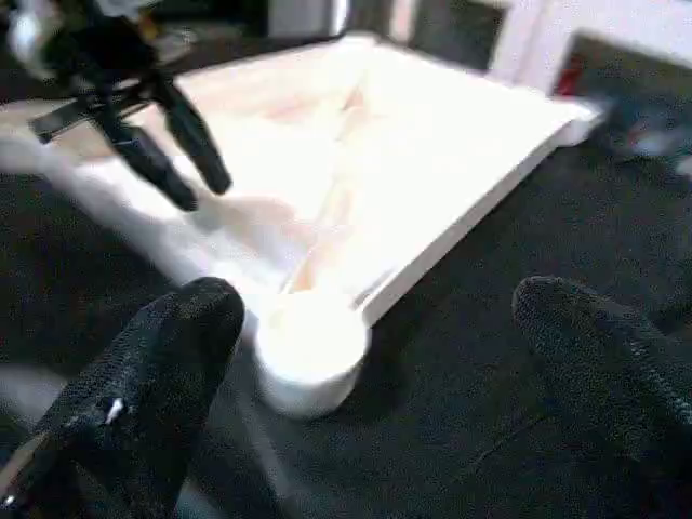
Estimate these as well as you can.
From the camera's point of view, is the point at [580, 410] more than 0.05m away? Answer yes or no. yes
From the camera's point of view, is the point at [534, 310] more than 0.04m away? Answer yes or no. yes
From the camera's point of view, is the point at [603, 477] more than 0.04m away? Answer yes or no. yes
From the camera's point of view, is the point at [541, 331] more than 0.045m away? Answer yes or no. yes
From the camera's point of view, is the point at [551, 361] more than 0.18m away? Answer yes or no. no
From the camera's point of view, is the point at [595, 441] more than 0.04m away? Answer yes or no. yes
